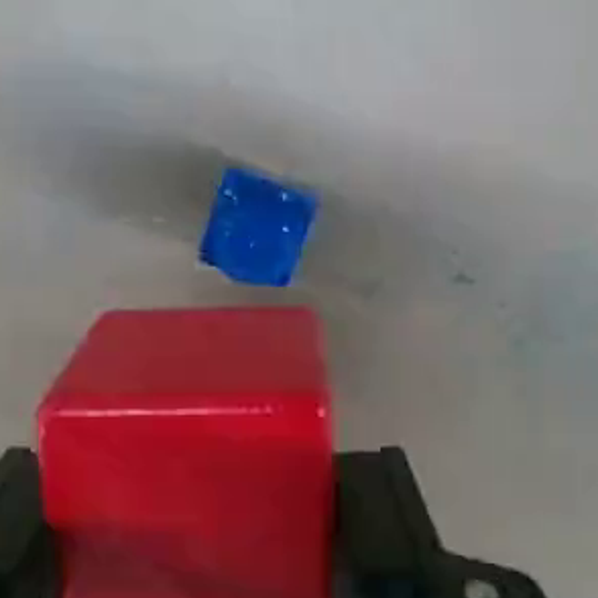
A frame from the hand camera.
Would the blue cube located at <261, 220> take up more of the picture if it were relocated to the red cube located at <184, 424>'s position?
(a) yes
(b) no

(a)

Splitting the image down the middle, would the left piece hold more or less of the red cube located at <184, 424> than the right piece?
(a) less
(b) more

(b)

